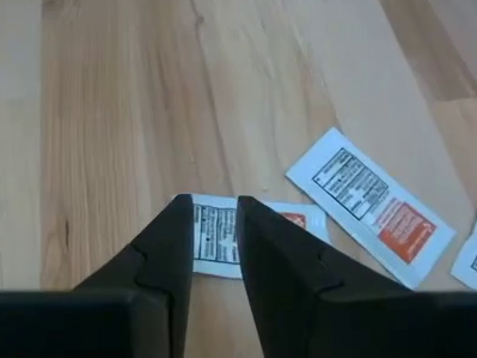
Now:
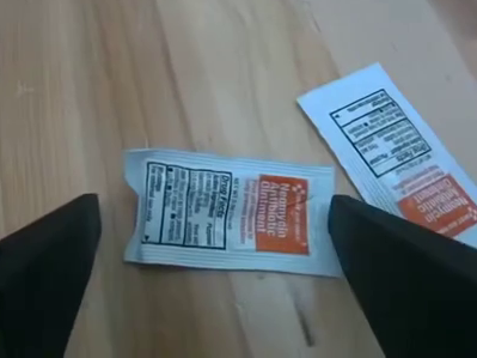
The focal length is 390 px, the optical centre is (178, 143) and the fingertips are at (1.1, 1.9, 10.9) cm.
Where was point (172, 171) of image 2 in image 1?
[205, 209]
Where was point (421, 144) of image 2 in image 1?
[380, 184]
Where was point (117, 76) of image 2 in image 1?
[172, 107]
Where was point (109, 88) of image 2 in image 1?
[166, 116]
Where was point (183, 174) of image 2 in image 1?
[213, 211]
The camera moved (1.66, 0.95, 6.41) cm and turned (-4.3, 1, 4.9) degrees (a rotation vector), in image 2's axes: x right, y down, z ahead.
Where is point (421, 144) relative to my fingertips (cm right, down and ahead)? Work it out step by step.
Same point in image 1: (380, 184)
Lens distortion: small
Corrected for the turn = (380, 184) rotated by (4.3, -1, -4.9) degrees = (372, 138)
Shift in x = 372 - 421 = -49 px
Pixels from centre = 372 - 178 = 194 px
Depth = (focal length · move right - pixels from centre · move ahead) / shift = (390 · 1.66 - 194 · 6.41) / (-49) = (647.4 - 1243.54) / (-49) = -596.14 / (-49) = 12.2 cm
Right of the camera = (x - centre x) · depth / focal length = (421 - 178) · 12.2 / 390 = 7.6 cm
Down from the camera = (y - centre y) · depth / focal length = (144 - 143) · 12.2 / 390 = 0.0 cm
From the fingertips = (right, down, depth) - fingertips = (7.6, 0.0, 12.2) - (1.1, 1.9, 10.9) = (6.5, -1.9, 1.3) cm
Would the fingertips close on that exact spot? no
